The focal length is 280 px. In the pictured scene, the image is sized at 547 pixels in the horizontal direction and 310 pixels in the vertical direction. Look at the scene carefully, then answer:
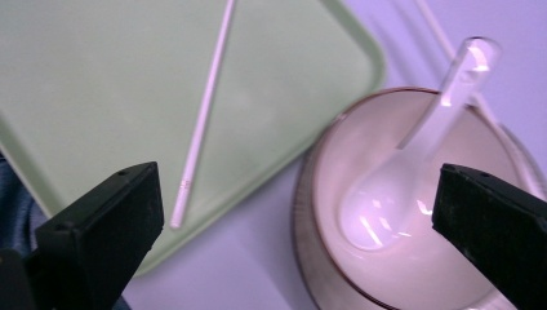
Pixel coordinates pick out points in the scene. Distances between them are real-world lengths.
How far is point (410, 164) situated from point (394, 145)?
0.050ft

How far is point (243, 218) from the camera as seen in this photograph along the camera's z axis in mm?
202

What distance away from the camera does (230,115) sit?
0.698 ft

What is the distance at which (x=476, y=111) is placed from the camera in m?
0.152

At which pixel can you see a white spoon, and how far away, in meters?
(387,207), 0.180 meters

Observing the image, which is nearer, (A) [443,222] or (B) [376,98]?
(A) [443,222]

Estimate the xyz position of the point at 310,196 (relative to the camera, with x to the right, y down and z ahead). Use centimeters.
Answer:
(1.9, 2.1, 14.1)

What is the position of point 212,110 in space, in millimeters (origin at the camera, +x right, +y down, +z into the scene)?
(-46, -33, 212)

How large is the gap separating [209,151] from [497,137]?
177mm

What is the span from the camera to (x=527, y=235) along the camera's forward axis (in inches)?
2.41

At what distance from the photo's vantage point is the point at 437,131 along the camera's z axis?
155 mm

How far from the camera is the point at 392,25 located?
9.48 inches

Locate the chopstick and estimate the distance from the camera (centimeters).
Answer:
[203, 116], 21.1 centimeters

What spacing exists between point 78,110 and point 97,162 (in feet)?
0.140

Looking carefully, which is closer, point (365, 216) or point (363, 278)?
point (363, 278)

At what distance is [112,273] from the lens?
0.065m

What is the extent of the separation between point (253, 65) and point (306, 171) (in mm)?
100

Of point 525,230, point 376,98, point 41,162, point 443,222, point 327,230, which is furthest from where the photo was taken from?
point 41,162

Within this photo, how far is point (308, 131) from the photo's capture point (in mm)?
215
